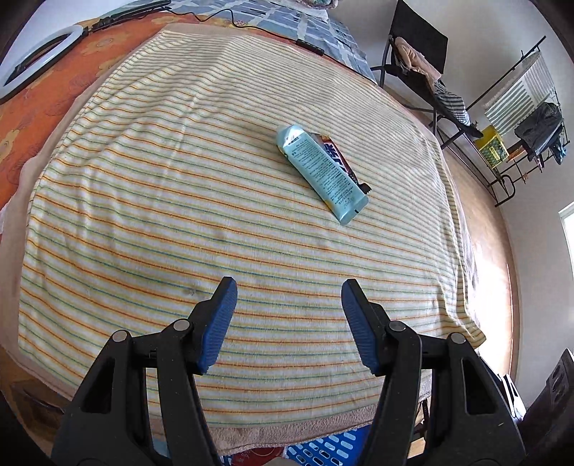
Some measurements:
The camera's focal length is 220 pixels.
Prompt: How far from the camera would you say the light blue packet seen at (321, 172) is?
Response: roughly 7.5 in

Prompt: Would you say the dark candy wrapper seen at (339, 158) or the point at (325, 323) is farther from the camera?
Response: the dark candy wrapper seen at (339, 158)

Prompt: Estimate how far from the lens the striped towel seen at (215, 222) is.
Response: roughly 5.8 in

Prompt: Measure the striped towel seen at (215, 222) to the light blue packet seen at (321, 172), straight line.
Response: roughly 4.0 in

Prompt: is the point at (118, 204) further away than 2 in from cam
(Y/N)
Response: Y

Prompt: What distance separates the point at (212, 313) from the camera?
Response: roughly 3.2 in

